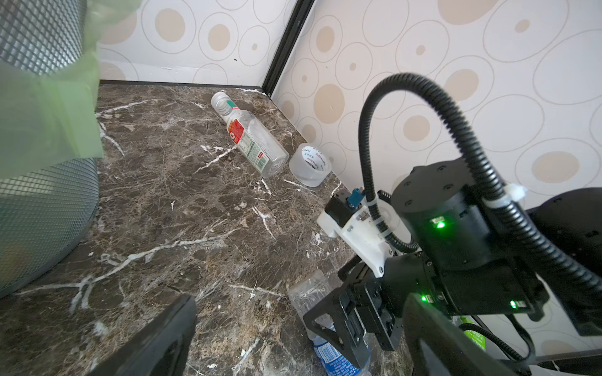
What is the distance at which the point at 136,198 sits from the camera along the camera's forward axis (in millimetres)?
295

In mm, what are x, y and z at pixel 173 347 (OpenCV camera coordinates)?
(-47, 57, 79)

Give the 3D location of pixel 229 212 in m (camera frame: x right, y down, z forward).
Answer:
(-0.117, 0.039, 0.358)

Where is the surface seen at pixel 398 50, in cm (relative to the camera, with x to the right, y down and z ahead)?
(23.4, -30.2, 49.2)

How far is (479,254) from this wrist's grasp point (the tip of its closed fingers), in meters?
0.137

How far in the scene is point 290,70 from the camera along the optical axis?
674 millimetres

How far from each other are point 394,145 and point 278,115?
0.336 metres

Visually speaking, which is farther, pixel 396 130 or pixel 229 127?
pixel 396 130

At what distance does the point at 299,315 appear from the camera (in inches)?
12.47

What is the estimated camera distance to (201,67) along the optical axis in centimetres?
53.1

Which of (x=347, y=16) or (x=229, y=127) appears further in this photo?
(x=347, y=16)

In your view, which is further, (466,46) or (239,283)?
(466,46)

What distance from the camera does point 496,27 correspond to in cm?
39.2

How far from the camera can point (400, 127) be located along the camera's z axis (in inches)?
21.07

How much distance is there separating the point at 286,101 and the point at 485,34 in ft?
1.673

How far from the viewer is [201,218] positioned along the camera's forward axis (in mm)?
327

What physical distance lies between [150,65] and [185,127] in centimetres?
17.0

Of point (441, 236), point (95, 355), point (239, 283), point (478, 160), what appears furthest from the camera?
point (239, 283)

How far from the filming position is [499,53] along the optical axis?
15.71 inches

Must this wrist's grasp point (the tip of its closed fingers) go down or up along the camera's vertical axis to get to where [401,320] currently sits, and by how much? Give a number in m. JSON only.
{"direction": "down", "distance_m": 0.077}

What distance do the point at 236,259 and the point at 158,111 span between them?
31.0 centimetres

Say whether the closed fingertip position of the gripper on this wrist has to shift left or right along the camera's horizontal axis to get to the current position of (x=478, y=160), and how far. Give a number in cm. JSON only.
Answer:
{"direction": "right", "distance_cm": 10.2}

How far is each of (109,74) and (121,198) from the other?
0.287 metres

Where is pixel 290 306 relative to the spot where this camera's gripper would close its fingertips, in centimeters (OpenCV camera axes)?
(-1.2, 11.6, 22.3)

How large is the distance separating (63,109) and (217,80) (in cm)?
52.8

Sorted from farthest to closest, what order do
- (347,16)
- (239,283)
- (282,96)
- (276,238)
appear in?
(282,96) → (347,16) → (276,238) → (239,283)

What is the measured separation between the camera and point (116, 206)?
0.910 feet
